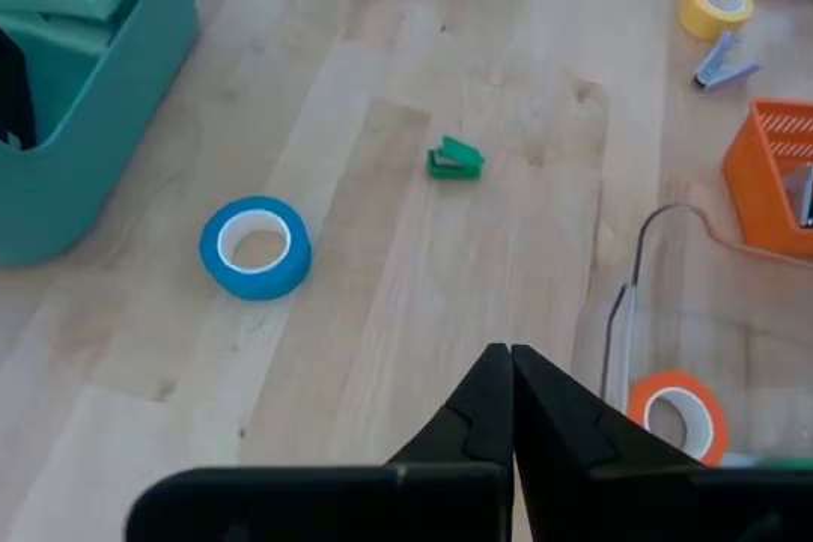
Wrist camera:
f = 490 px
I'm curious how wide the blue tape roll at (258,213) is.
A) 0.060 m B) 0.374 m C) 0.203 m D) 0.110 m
A)
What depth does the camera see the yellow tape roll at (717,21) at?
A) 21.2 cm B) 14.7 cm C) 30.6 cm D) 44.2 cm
D)
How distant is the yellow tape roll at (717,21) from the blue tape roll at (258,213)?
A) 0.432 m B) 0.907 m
A)
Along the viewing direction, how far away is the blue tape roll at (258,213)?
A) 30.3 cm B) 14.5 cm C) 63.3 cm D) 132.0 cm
A)
